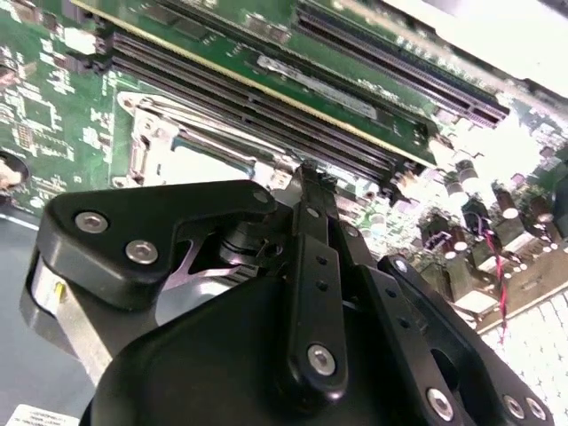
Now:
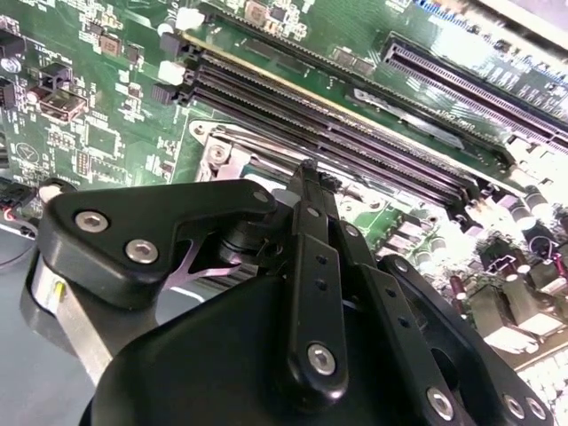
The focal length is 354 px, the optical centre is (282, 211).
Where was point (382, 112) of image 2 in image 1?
[288, 80]
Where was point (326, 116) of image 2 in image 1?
[248, 87]
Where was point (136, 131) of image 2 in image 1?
[69, 103]
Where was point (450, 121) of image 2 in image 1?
[372, 92]
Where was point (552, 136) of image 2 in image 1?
[470, 107]
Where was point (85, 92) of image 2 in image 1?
[13, 63]
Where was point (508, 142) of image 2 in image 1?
[434, 114]
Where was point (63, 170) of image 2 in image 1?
[6, 143]
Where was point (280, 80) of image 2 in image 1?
[171, 46]
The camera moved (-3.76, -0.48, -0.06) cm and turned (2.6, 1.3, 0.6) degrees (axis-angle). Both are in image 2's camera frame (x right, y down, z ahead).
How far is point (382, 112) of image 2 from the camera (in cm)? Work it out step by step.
Same point in image 1: (288, 80)
Lens distortion: small
Without the rotation = (288, 80) rotated by (-2.6, -1.3, -0.6) degrees = (279, 98)
Shift in x = 279 - 382 = -103 px
Pixels from centre = 279 - 282 = -3 px
Depth = (focal length · move right - pixels from centre · move ahead) / shift = (354 · (-3.76) - (-3) · (-0.06)) / (-103) = (-1331.04 - 0.18) / (-103) = -1331.22 / (-103) = 12.9 cm
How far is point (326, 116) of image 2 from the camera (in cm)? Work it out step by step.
Same point in image 1: (248, 87)
Lens distortion: small
Without the rotation = (248, 87) rotated by (-2.6, -1.3, -0.6) degrees = (239, 105)
Shift in x = 239 - 326 = -87 px
Pixels from centre = 239 - 282 = -43 px
Depth = (focal length · move right - pixels from centre · move ahead) / shift = (354 · (-3.76) - (-43) · (-0.06)) / (-87) = (-1331.04 - 2.58) / (-87) = -1333.62 / (-87) = 15.3 cm
